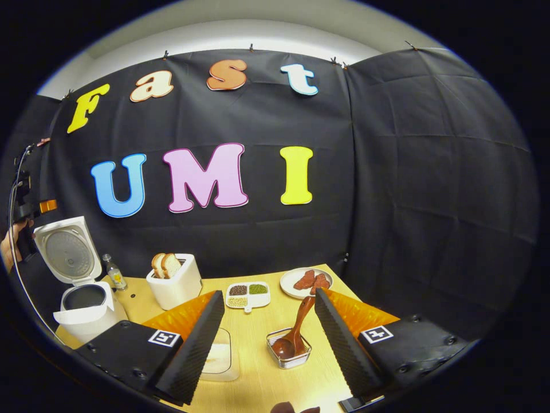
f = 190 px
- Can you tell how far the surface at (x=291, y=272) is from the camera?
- 69.5 cm from the camera.
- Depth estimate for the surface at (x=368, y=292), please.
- Roughly 84.1 cm.
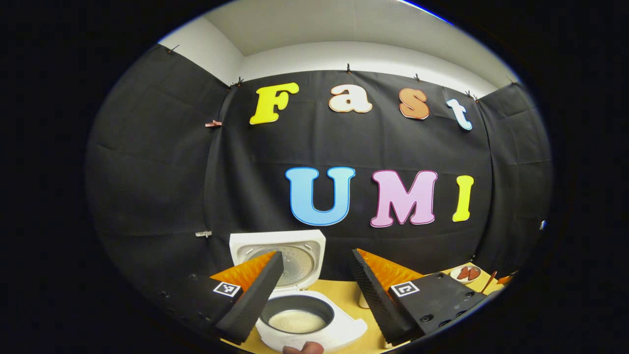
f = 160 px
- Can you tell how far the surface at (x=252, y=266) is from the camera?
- 10.2 cm from the camera.
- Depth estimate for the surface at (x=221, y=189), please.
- Roughly 78.3 cm.
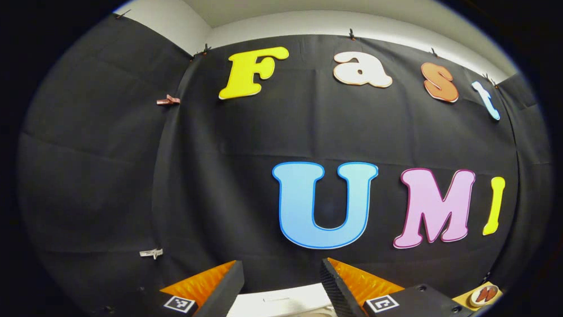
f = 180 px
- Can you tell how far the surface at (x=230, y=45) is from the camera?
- 78.9 cm from the camera.
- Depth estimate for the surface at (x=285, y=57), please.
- Roughly 67.9 cm.
